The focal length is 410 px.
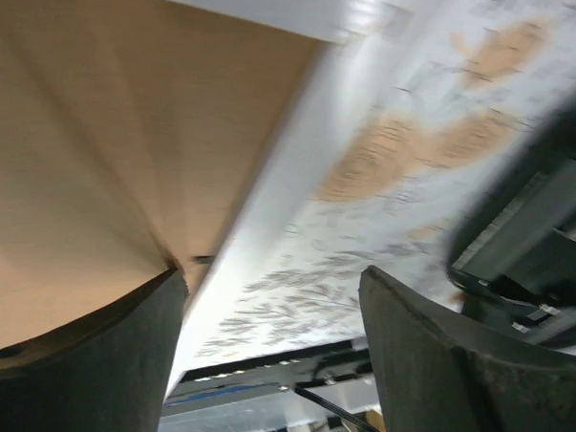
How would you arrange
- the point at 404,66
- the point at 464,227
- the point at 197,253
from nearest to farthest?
the point at 404,66, the point at 197,253, the point at 464,227

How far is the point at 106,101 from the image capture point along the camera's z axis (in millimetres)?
87

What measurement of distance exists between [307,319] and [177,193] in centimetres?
19.9

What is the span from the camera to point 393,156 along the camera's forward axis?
0.514 feet

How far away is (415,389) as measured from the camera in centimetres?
9.0

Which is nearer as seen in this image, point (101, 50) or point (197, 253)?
point (101, 50)

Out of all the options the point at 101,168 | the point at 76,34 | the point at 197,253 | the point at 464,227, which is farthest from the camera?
the point at 464,227

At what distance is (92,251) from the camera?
0.128 meters

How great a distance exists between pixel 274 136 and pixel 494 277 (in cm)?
17.0

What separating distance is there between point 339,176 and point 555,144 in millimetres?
83

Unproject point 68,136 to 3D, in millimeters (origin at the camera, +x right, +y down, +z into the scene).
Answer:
(-49, -18, 90)

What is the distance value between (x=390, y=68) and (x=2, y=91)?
0.097 meters

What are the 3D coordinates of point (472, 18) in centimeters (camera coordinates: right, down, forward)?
(5.0, -5.3, 11.3)

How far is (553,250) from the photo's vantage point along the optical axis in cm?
20.8

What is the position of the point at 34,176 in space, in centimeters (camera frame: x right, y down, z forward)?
(-6.1, -1.0, 9.7)

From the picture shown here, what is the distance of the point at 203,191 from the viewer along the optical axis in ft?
0.391

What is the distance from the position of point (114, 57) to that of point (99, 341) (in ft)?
0.182

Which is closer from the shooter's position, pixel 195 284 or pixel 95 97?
pixel 95 97

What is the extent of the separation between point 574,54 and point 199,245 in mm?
137

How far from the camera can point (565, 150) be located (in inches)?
6.15

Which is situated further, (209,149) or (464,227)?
(464,227)

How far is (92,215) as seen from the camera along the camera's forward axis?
114 millimetres

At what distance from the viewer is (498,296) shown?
23.3 centimetres
